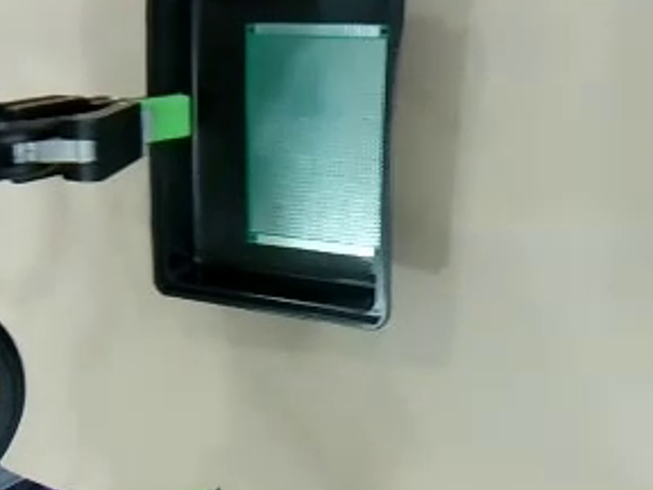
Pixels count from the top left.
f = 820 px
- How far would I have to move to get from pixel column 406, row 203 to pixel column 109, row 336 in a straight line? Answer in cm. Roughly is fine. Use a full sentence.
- The vector from pixel column 406, row 203 to pixel column 109, row 336 has a length of 27 centimetres.
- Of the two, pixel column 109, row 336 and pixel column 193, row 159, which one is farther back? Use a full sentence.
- Checking pixel column 109, row 336 against pixel column 193, row 159, the farther from the camera turns out to be pixel column 109, row 336.
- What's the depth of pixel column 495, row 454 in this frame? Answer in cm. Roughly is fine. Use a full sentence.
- Pixel column 495, row 454 lies at roughly 43 centimetres from the camera.
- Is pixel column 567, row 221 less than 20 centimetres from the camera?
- Nope.
